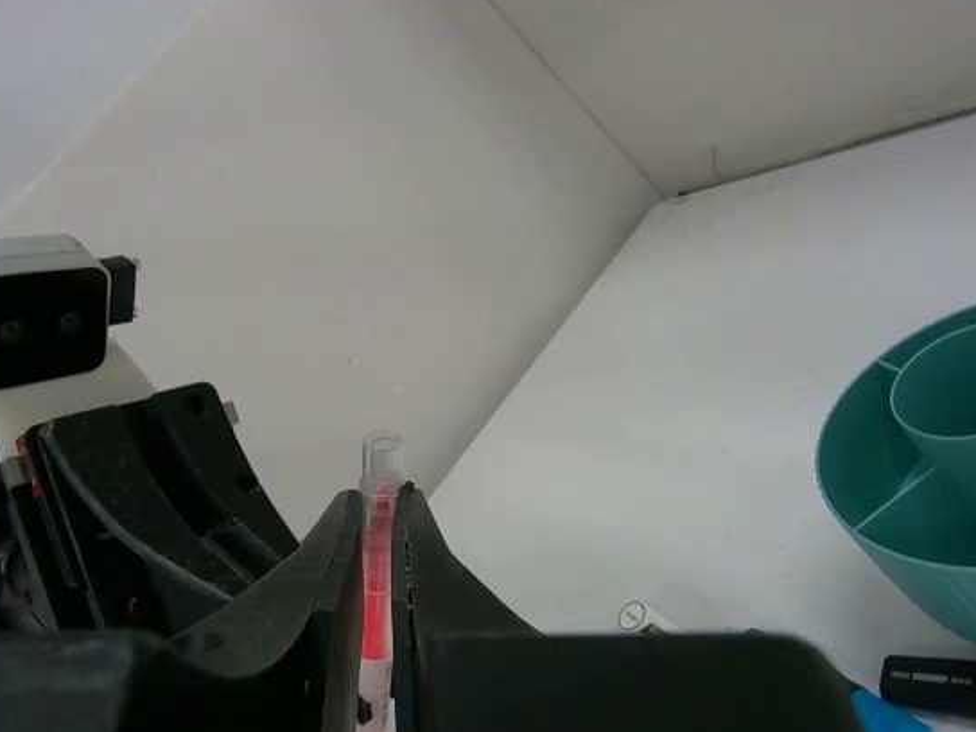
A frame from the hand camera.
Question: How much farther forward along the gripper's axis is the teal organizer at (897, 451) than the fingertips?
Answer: 12.7 cm

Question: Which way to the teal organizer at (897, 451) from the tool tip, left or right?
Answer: Right

